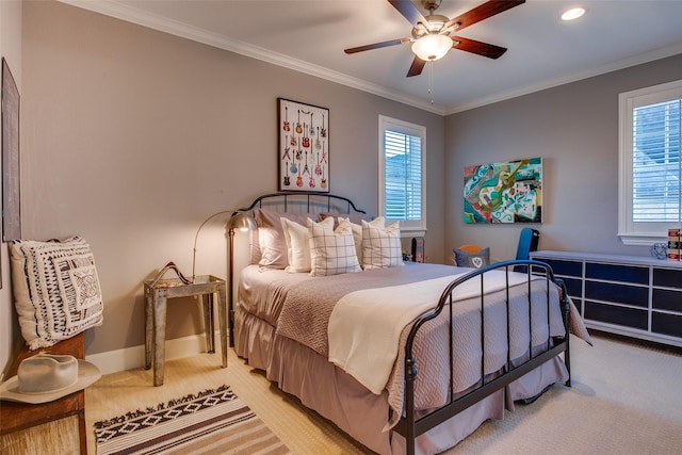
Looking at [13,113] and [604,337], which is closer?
[13,113]

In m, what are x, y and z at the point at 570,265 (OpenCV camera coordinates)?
(2.30, 0.38, 3.51)

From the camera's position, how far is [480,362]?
172cm

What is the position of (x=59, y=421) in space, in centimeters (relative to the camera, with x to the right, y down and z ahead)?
(-98, 68, 122)

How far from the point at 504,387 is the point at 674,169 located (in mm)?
2900

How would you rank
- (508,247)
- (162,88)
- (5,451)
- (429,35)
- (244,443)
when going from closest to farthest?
(5,451) < (244,443) < (429,35) < (162,88) < (508,247)

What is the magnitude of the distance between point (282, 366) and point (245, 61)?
262cm

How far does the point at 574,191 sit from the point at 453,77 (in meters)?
1.84

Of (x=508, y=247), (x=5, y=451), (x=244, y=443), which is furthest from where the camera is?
(x=508, y=247)

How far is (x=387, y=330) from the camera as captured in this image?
5.08 ft

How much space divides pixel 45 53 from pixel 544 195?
4.74m

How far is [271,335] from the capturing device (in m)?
2.42

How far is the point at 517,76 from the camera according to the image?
152 inches

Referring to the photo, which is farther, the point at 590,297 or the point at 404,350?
the point at 590,297

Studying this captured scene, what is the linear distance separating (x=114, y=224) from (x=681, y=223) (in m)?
4.81

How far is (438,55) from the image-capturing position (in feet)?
7.75

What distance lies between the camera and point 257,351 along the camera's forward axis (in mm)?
2561

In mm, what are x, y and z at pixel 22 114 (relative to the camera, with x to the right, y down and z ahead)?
(-2018, -717, 2223)

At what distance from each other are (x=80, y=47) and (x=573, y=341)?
4.70m

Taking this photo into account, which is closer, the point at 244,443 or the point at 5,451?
the point at 5,451

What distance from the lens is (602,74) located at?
3639mm

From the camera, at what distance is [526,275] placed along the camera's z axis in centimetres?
239

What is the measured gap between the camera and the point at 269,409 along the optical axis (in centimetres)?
211
